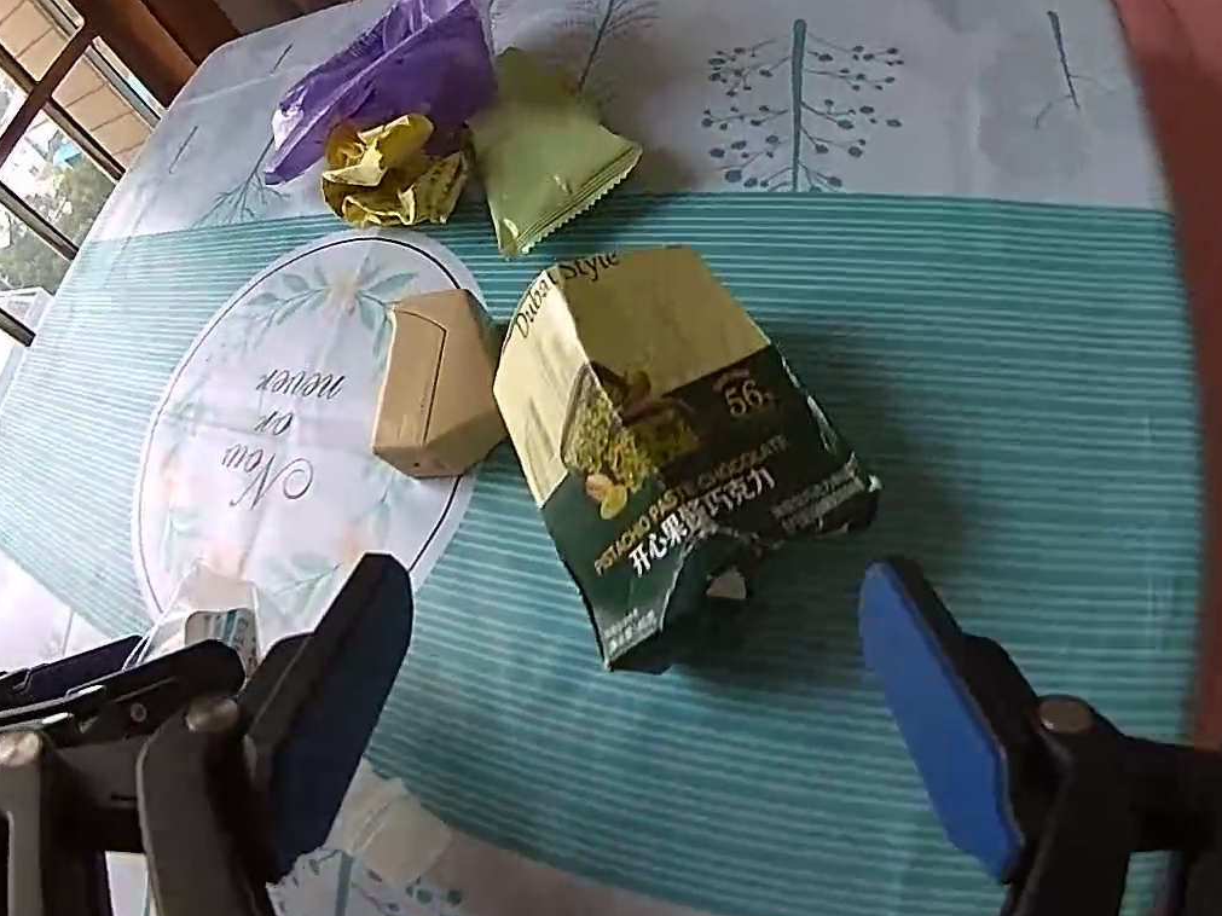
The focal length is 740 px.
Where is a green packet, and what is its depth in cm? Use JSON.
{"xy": [671, 430], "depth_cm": 17.5}
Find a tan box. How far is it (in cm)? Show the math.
Position in the image: (435, 400)
Edges: (439, 291), (439, 479)
Size in pixels = 479 - 291 = 188 px
Physical size ≈ 6.5 cm
Distance = focal length × physical size / size in pixels = 740 × 6.5 / 188 = 25.6 cm
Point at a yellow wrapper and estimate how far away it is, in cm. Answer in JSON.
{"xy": [387, 170], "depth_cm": 28.8}
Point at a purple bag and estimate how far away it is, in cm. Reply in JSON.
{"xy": [393, 68], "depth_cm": 27.4}
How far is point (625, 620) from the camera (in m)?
0.173
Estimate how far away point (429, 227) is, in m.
0.313
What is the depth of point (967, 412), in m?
0.201
